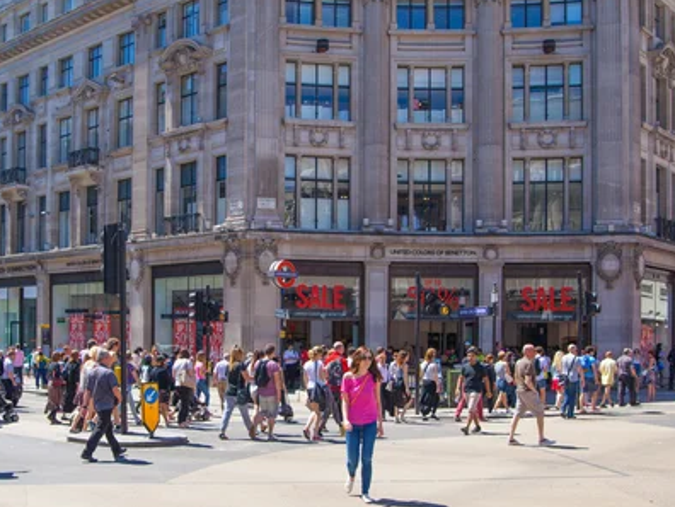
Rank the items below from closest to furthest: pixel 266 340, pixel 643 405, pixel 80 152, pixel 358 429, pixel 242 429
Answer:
pixel 358 429, pixel 242 429, pixel 643 405, pixel 266 340, pixel 80 152

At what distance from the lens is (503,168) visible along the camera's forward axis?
39.3m

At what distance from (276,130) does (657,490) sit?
26879mm

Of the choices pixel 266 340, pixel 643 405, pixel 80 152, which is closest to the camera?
pixel 643 405

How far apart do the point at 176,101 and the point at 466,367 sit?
23.4m

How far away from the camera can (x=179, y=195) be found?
138 feet

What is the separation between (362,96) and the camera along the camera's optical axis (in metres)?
39.3

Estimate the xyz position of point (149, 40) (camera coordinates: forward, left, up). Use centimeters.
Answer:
(4397, 786, 890)

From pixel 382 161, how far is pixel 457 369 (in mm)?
10950

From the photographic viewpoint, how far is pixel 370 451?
12.5m

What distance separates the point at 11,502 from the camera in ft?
39.9

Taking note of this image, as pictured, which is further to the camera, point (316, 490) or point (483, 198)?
point (483, 198)

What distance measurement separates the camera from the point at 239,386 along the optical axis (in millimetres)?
21089

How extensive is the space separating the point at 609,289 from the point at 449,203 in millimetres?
6468

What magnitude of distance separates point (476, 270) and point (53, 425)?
66.2 ft

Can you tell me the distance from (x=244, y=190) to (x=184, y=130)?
4601 mm

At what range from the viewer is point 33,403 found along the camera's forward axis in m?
30.7

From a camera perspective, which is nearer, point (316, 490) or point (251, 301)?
point (316, 490)

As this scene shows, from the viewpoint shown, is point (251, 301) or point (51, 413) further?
point (251, 301)

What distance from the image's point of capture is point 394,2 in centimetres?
3949

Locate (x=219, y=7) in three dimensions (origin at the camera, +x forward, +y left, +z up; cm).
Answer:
(4082, 458, 949)

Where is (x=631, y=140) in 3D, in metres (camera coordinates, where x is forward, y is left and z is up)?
(39.43, -10.74, 4.12)

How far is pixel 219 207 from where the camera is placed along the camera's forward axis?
1591 inches
